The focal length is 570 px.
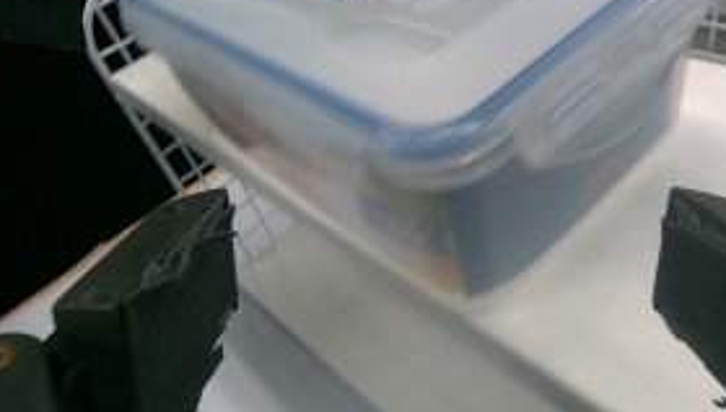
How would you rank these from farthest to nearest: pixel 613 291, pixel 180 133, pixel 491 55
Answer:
pixel 180 133, pixel 613 291, pixel 491 55

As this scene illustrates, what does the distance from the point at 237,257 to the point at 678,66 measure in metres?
0.396

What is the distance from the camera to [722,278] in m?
0.075

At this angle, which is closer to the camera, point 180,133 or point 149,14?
point 149,14

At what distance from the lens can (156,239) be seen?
0.267 feet

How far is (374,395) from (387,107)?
271 millimetres

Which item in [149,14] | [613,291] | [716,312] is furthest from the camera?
[149,14]

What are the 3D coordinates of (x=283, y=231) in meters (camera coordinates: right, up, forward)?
(-0.069, -0.023, 0.502)

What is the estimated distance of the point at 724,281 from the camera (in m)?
0.075

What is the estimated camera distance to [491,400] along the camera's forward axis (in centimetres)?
33.4

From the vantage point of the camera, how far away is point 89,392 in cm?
7.0

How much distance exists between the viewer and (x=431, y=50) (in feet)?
0.455

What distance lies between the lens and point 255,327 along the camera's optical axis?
1.447 ft

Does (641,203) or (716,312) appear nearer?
(716,312)

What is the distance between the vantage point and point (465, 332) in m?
0.163

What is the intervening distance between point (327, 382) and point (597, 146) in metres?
0.289

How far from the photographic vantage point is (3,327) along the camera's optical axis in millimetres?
523

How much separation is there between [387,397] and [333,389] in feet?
0.152

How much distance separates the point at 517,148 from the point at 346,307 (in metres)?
0.307

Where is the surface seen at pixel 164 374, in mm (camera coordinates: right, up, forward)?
(-25, -22, 75)

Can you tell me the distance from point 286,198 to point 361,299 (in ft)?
0.687

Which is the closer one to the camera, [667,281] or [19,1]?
[667,281]

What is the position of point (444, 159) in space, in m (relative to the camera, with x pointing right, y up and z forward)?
(0.017, 0.010, 0.118)
